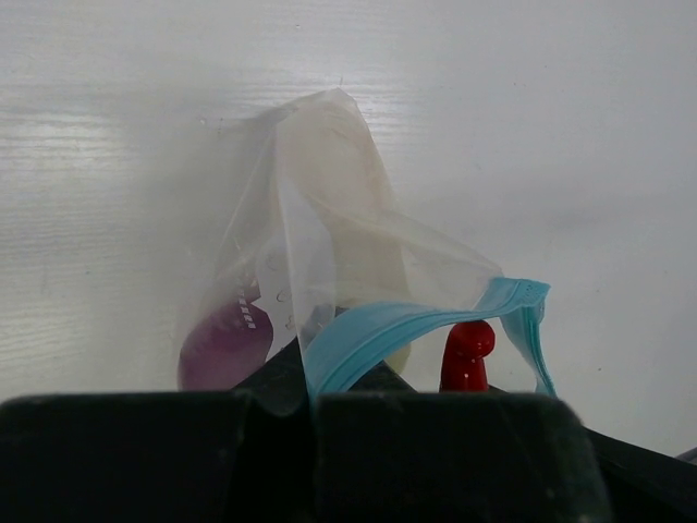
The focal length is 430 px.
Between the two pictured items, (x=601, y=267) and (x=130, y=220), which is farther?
(x=601, y=267)

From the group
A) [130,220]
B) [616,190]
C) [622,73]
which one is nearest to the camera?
[130,220]

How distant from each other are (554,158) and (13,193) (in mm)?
315

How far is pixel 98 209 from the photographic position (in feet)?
0.643

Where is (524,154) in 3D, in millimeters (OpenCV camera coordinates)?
(117, -77, 287)

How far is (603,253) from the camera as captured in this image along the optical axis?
1.135 ft

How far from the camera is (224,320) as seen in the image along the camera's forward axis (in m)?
0.227

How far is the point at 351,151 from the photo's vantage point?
23.4 cm

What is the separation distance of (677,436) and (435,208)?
453 mm

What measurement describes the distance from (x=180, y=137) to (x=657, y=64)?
34.0cm

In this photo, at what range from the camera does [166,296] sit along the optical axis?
219mm

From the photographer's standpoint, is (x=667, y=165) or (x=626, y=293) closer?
(x=667, y=165)

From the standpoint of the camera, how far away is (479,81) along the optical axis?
0.258m

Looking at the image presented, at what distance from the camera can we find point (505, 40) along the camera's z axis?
258mm

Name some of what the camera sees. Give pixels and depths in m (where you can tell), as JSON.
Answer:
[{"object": "white radish", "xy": [338, 218], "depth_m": 0.241}, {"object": "clear zip-top bag", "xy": [326, 240]}, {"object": "dark purple ball", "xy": [223, 347], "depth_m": 0.230}]

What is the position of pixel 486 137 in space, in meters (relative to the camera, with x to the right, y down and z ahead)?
(0.086, -0.083, 0.271)

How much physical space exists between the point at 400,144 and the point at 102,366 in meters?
0.200

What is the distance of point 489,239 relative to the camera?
11.57 inches
